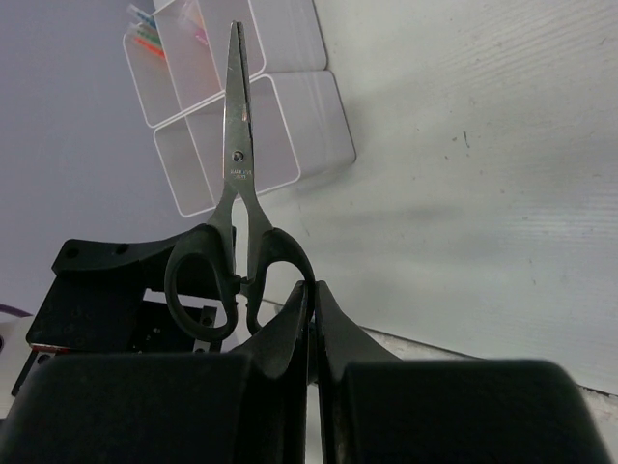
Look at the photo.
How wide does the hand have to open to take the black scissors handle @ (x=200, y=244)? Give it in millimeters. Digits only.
29
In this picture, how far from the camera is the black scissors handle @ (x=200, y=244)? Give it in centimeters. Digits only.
13.5
